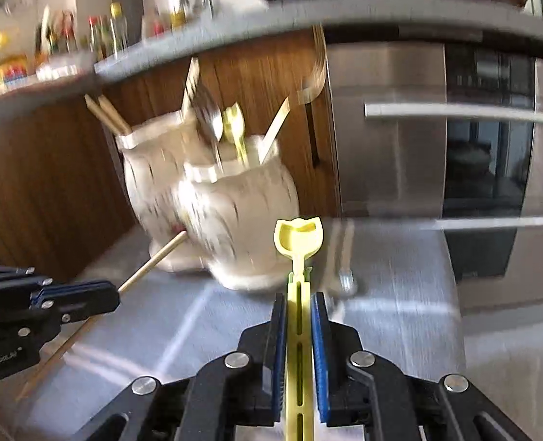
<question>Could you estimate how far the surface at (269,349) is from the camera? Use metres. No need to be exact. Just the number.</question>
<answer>0.08</answer>
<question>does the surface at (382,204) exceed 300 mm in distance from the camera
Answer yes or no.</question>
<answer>yes</answer>
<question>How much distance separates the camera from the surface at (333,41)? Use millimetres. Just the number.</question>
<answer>423</answer>
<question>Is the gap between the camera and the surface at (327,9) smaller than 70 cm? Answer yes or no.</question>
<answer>yes</answer>
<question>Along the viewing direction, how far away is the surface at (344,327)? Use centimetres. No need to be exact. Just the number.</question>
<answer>10</answer>
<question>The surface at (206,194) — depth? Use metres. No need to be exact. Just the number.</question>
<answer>0.22</answer>
